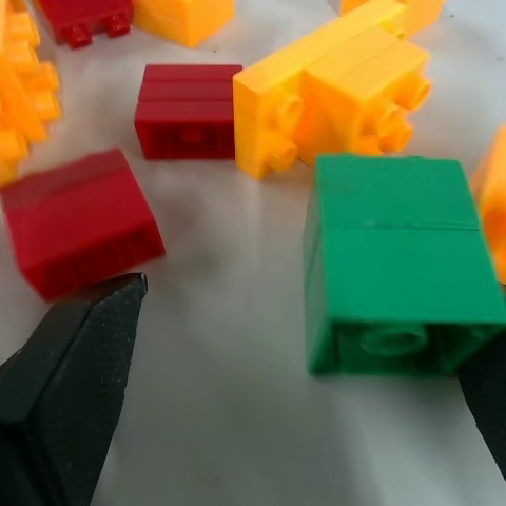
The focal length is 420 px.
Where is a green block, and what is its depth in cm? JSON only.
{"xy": [401, 265], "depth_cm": 7.5}
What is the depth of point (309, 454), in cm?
8.4
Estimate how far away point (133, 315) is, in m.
0.087
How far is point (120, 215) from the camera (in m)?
0.096
